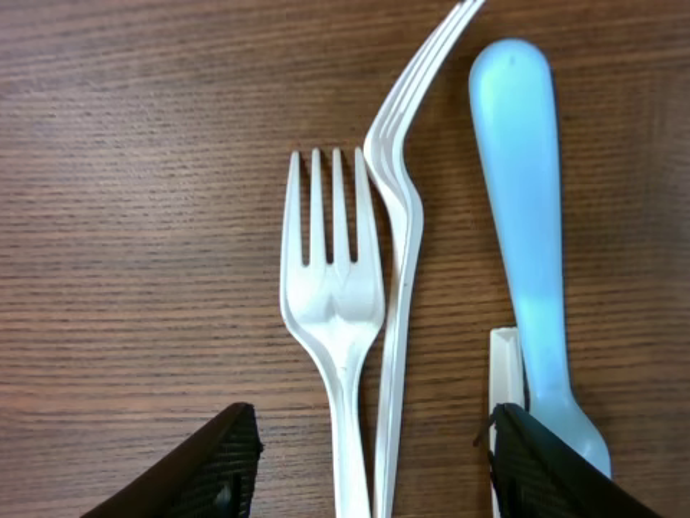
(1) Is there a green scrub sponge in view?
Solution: no
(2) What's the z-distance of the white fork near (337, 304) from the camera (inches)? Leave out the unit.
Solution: 5.0
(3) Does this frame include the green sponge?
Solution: no
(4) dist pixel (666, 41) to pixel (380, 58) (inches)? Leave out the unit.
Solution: 3.2
